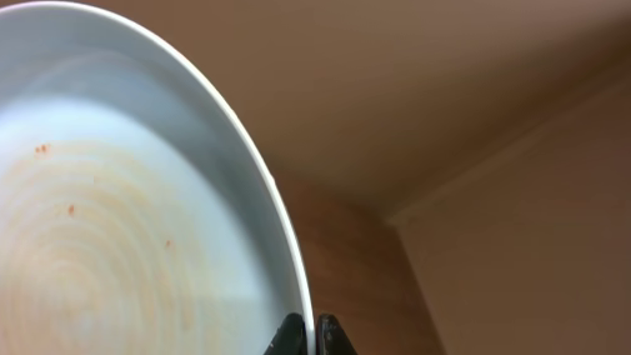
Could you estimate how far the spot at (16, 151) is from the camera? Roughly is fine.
about 5 inches
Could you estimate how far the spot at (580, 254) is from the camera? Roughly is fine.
about 27 inches
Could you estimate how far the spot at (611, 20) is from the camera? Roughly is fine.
about 25 inches
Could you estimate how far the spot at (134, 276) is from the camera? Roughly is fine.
about 5 inches
